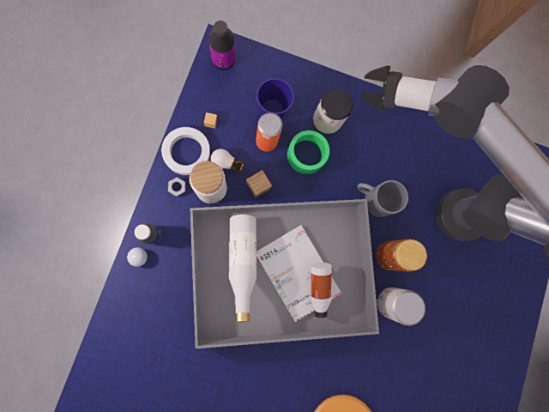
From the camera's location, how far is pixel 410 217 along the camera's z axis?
103.2cm

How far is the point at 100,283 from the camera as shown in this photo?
1.584 meters

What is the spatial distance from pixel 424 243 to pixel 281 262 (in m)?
0.358

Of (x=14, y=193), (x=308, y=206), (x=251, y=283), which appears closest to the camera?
(x=251, y=283)

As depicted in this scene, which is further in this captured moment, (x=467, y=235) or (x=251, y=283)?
(x=467, y=235)

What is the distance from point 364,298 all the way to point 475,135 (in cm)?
44.1

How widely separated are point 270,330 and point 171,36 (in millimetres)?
1327

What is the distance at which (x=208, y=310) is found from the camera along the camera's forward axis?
3.154 ft

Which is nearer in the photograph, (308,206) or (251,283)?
(251,283)

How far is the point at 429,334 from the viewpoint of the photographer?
998 mm

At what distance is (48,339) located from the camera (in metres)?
1.543

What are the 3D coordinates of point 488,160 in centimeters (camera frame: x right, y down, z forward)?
(55.1, -11.6, 106.8)

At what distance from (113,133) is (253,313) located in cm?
106.2

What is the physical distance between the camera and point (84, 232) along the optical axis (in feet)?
5.261

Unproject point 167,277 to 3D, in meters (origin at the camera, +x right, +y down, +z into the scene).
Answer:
(-0.249, 0.167, 0.967)

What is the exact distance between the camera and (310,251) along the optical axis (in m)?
0.987

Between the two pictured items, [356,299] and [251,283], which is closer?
[251,283]

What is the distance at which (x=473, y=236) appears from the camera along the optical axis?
1.002m

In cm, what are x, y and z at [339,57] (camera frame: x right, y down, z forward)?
(27.8, -63.5, 178.1)

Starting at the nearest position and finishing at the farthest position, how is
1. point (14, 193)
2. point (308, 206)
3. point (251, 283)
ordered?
point (251, 283), point (308, 206), point (14, 193)

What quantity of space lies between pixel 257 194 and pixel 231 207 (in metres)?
0.077

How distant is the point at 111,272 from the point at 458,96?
0.828m

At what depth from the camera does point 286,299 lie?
96.8 cm
